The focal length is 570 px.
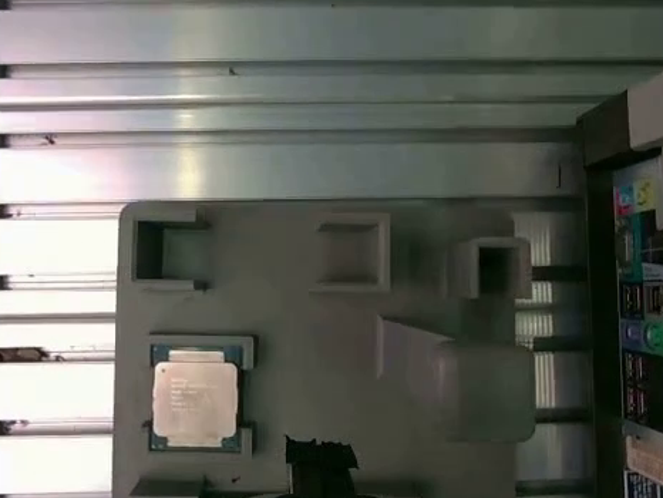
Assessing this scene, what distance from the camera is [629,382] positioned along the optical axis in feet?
1.00

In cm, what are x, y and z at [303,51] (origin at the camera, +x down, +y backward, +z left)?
(-11.2, -32.1, 1.6)

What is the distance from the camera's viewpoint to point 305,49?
321 mm

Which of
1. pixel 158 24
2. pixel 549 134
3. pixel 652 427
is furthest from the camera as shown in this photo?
pixel 549 134

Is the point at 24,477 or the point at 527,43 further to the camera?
the point at 527,43

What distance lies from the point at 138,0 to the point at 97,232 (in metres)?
0.14

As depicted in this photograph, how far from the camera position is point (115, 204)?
1.001ft

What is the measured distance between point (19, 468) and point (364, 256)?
0.728ft

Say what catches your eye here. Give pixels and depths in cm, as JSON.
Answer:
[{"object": "grey plastic fixture plate", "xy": [315, 330], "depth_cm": 30.6}]

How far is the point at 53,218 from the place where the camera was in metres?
0.30

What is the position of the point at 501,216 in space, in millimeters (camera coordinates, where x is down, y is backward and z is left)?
(-18, -323, -94)

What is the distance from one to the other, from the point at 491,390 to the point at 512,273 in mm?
126

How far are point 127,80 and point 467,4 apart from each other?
0.656ft

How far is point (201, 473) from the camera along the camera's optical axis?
29.5 centimetres

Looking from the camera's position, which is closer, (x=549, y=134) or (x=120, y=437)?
(x=120, y=437)

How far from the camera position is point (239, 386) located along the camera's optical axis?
0.29m

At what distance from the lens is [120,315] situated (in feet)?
0.97

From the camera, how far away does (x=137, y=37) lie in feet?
1.02
